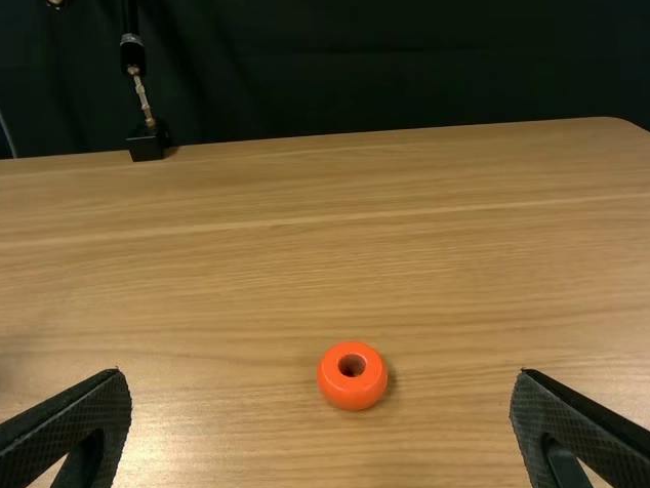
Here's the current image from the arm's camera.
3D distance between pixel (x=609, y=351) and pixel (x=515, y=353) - 6.2 centimeters
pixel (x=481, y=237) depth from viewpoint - 37.7 centimeters
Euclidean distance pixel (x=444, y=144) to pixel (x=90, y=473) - 55.0 centimeters
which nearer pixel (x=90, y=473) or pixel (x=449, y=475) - Pixel (x=90, y=473)
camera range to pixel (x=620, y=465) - 6.1 centimeters
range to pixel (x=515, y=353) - 27.0 centimeters
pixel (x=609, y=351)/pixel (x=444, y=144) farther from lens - Pixel (x=444, y=144)
